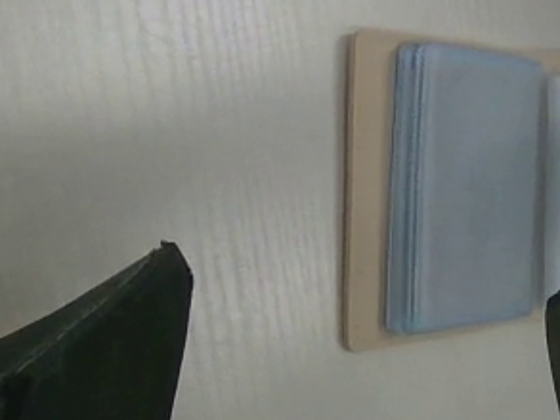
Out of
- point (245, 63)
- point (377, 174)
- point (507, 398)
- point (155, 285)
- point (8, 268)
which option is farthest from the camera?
point (507, 398)

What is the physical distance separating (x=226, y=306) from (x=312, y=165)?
0.050 meters

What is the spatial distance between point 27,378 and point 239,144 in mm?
131

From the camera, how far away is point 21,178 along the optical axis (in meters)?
0.195

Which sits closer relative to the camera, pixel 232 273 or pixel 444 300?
pixel 232 273

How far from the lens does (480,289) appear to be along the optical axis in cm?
25.5

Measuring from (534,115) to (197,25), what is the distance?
0.126 metres

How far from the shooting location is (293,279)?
9.16 inches

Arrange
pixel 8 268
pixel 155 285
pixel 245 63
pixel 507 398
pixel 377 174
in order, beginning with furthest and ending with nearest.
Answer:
pixel 507 398 > pixel 377 174 > pixel 245 63 > pixel 8 268 > pixel 155 285

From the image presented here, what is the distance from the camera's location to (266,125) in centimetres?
22.5

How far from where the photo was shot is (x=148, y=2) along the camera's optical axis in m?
0.207

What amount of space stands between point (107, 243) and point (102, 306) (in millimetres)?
84

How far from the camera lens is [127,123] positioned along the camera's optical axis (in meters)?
0.206

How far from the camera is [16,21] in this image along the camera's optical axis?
19.3 cm

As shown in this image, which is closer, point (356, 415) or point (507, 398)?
point (356, 415)

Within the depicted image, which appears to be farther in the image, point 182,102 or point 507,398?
point 507,398

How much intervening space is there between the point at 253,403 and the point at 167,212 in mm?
64

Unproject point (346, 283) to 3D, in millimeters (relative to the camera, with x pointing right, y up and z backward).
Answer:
(22, -24, -240)

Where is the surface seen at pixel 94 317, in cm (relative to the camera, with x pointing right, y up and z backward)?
(-2.8, -1.6, -11.9)

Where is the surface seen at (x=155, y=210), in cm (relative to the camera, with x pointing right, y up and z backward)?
(-3.3, 0.0, -21.1)

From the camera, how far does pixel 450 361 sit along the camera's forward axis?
0.870 feet

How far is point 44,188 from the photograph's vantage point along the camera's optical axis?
19.8 cm

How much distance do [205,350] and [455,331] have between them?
96mm
